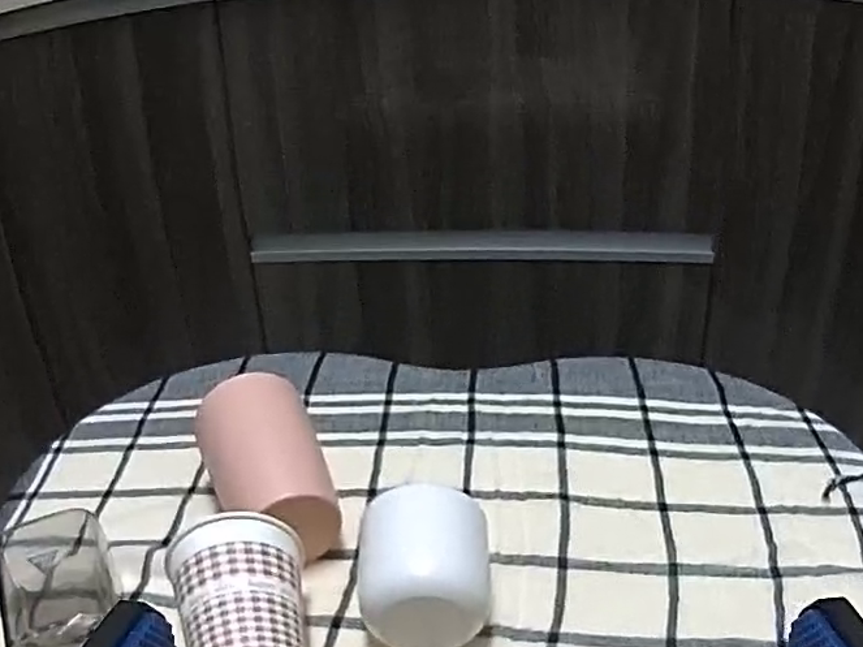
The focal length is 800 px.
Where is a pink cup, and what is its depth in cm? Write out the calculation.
Position in the image: (255, 435)
Opposite edges: (215, 489), (321, 450)
Apparent size = sqrt((321 - 215)^2 + (489 - 450)^2) = 113 px
Physical size ≈ 6.6 cm
Distance from the camera = focal length * physical size / apparent size = 800 * 6.6 / 113 = 46.7 cm
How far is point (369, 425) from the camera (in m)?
0.57
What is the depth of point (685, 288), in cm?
100.1
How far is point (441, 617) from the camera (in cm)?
37.1
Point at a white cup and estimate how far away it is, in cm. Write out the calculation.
Position in the image: (421, 576)
Opposite edges: (357, 568), (488, 568)
Apparent size = 488 - 357 = 131 px
Physical size ≈ 6.4 cm
Distance from the camera = focal length * physical size / apparent size = 800 * 6.4 / 131 = 39.1 cm
